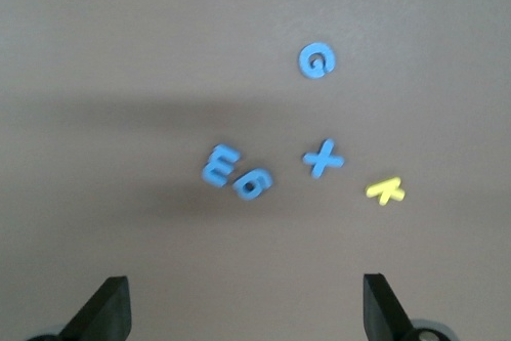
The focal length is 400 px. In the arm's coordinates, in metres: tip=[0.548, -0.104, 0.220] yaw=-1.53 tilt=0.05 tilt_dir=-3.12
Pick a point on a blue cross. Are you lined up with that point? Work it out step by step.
Blue cross: pixel (320, 160)
Going straight down, the gripper lands at: (260, 160)
Offset right in the picture ≈ 0.057 m
Offset up in the picture ≈ 0.002 m
Picture right, in the arm's axes = (cos(yaw), sin(yaw)) = (cos(-1.53), sin(-1.53)) = (0.041, -0.999)
Picture up, in the arm's axes = (-sin(yaw), cos(yaw)) = (0.999, 0.041)
Move = offset right × picture right + offset up × picture up = 0.057 × (0.041, -0.999) + 0.002 × (0.999, 0.041) = (0.004, -0.057) m
New position = tip + move = (0.548, -0.104) + (0.004, -0.057) = (0.552, -0.161) m
Distance to move = √(0.004² + (-0.057)²) = 0.057 m
Lined up (within 0.02 m)? 0.057 ≥ 0.02, so no
